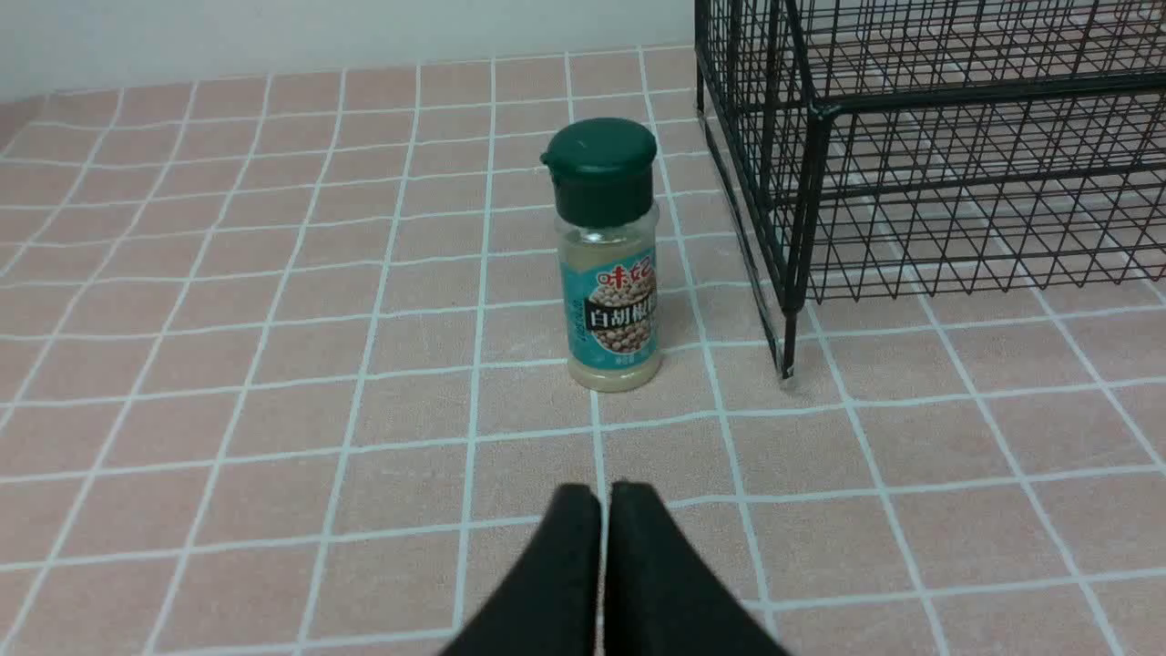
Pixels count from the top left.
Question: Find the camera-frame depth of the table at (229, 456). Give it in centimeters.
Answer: 31.1 cm.

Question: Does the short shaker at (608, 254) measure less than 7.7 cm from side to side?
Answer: Yes.

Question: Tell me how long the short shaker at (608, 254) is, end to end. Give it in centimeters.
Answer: 10.7 cm.

